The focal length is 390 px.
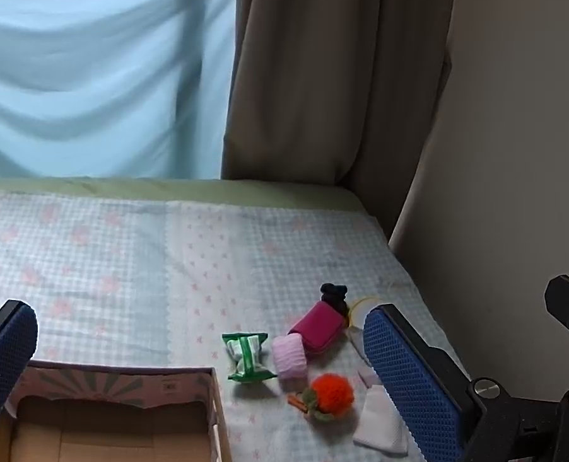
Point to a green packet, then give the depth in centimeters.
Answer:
(248, 356), 58.8 centimeters

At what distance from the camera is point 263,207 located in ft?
3.250

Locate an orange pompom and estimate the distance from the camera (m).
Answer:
(332, 392), 0.553 m

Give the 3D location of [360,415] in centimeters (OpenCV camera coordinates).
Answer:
(13.7, 30.2, 58.5)

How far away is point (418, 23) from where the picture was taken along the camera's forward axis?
34.19 inches

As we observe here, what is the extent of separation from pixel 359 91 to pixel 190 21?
514 mm

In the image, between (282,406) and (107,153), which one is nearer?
(282,406)

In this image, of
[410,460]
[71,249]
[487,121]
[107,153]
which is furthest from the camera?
[107,153]

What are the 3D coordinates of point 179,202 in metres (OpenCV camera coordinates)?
(-0.255, -0.070, 0.923)

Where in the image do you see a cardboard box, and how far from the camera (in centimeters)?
[108, 440], 46.1 centimeters

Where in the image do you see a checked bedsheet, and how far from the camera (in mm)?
(108, 263), 728 mm

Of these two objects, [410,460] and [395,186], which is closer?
[410,460]

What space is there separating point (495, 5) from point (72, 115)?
1.219 metres

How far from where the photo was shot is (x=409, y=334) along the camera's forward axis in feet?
0.341

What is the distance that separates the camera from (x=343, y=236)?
37.28 inches

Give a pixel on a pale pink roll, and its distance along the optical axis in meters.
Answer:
(291, 356), 0.608 meters

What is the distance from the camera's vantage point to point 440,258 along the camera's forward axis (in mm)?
1010

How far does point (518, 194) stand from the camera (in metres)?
0.742

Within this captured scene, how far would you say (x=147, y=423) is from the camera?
0.499 meters

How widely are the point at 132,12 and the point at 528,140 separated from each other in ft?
3.447

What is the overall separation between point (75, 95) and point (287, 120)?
25.18 inches

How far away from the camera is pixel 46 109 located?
3.230 ft

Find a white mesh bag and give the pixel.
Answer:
(380, 427)
